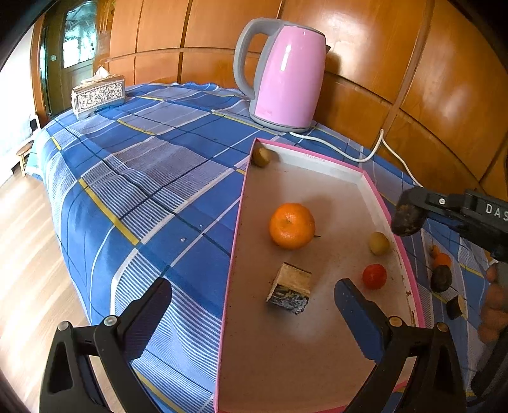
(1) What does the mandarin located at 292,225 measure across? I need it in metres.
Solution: 0.040 m
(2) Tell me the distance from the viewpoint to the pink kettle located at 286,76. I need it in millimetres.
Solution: 291 mm
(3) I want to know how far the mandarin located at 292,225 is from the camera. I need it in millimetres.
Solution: 159 mm
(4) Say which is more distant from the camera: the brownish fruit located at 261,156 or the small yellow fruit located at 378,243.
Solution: the brownish fruit
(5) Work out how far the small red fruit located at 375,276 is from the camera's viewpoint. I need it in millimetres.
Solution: 152 mm
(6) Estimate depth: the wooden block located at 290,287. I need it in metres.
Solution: 0.122 m
